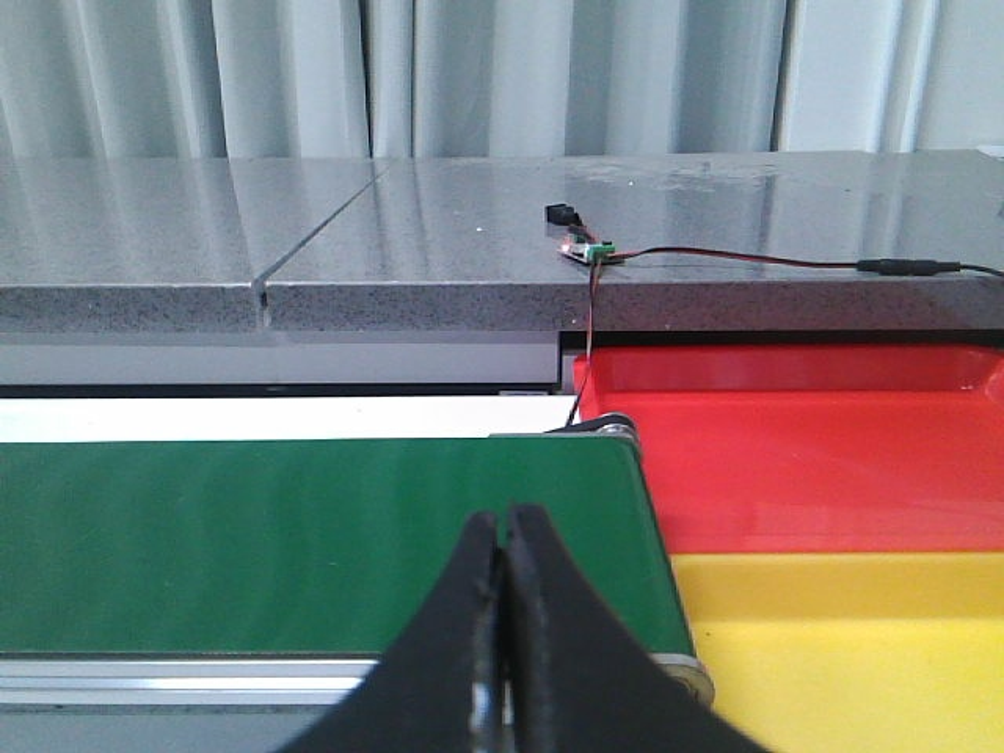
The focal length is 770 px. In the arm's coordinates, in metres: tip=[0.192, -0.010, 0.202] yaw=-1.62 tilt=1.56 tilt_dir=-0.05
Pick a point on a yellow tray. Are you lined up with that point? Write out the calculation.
Yellow tray: pixel (832, 651)
Where the gripper would land if lowered vertically: below the image
Offset right in the image ≈ 0.144 m
Offset up in the image ≈ 0.183 m
Image right, in the arm's axes = (cos(yaw), sin(yaw)) = (cos(-1.62), sin(-1.62)) = (-0.049, -0.999)
Image up, in the arm's axes = (-sin(yaw), cos(yaw)) = (0.999, -0.049)
Move = offset right × image right + offset up × image up = 0.144 × (-0.049, -0.999) + 0.183 × (0.999, -0.049) = (0.176, -0.153) m
Target = tip + move = (0.192, -0.010) + (0.176, -0.153) = (0.368, -0.163) m
Distance to move = √(0.176² + (-0.153)²) = 0.233 m
Lined up (within 0.02 m)? 0.233 ≥ 0.02, so no
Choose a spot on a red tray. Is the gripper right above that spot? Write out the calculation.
Red tray: pixel (782, 447)
Where the gripper would land if lowered vertically: below the image
Offset right in the image ≈ 0.183 m
Offset up in the image ≈ 0.368 m
Image right, in the arm's axes = (cos(yaw), sin(yaw)) = (cos(-1.62), sin(-1.62)) = (-0.049, -0.999)
Image up, in the arm's axes = (-sin(yaw), cos(yaw)) = (0.999, -0.049)
Move = offset right × image right + offset up × image up = 0.183 × (-0.049, -0.999) + 0.368 × (0.999, -0.049) = (0.359, -0.201) m
Target = tip + move = (0.192, -0.010) + (0.359, -0.201) = (0.551, -0.211) m
Distance to move = √(0.359² + (-0.201)²) = 0.411 m
Lined up (within 0.02 m)? 0.411 ≥ 0.02, so no
